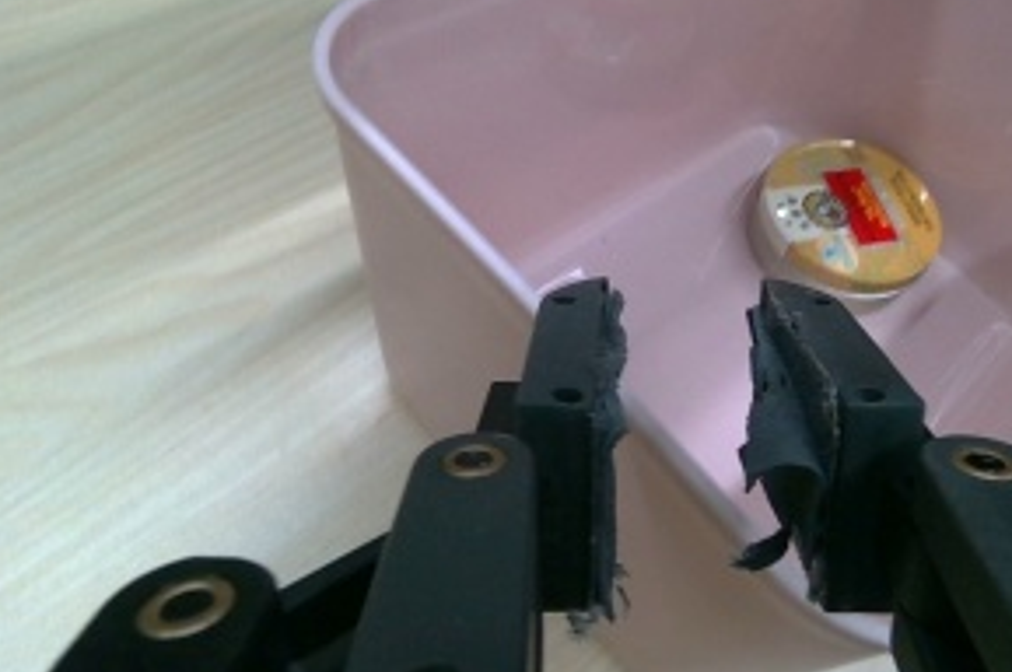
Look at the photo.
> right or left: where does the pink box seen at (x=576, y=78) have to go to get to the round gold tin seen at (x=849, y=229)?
right
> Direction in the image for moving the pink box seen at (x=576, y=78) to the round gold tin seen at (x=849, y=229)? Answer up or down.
down
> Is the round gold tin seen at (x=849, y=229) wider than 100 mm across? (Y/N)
N
